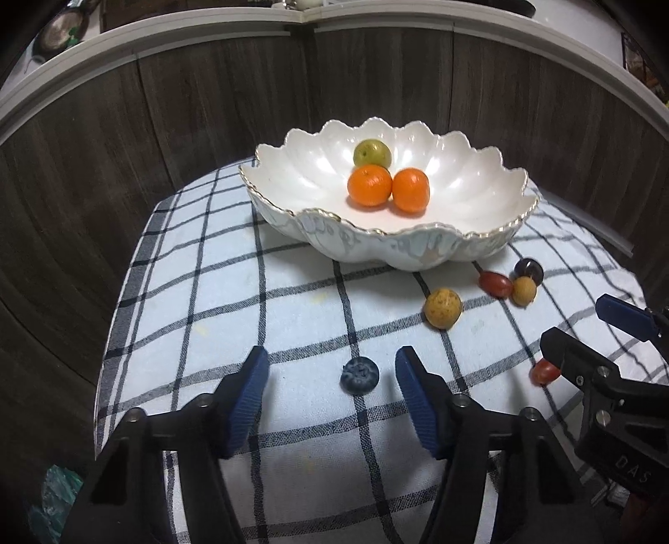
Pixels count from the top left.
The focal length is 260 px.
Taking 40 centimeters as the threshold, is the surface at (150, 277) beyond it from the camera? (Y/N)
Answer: N
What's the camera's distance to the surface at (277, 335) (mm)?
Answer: 167
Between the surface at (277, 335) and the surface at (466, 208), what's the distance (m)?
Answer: 0.234
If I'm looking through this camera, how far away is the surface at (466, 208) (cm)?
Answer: 24.7
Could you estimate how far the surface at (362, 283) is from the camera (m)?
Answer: 0.195
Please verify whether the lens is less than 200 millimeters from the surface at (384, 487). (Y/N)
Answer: Y
